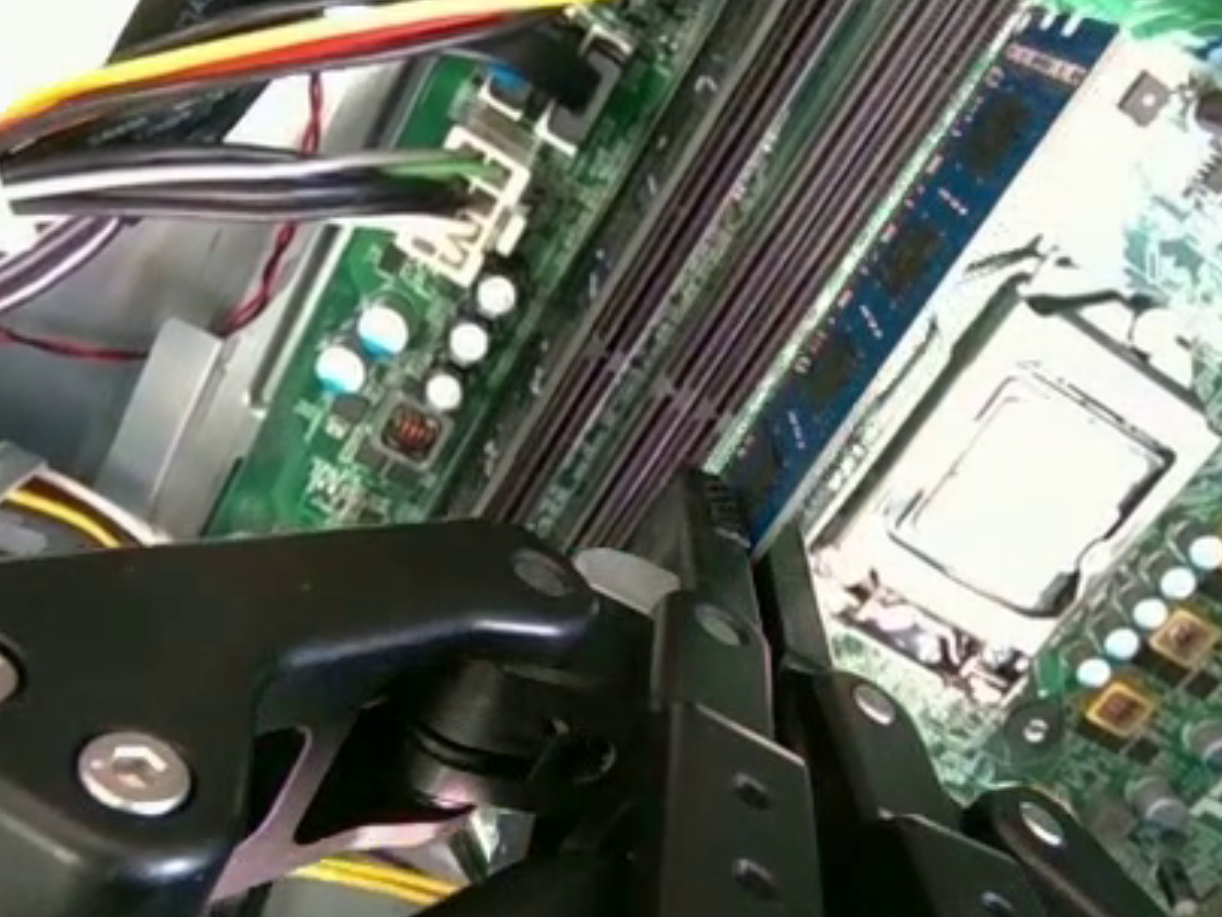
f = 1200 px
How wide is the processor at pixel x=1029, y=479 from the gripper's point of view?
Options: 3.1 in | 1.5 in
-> 1.5 in
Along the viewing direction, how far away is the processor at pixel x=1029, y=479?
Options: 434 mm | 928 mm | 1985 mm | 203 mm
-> 203 mm
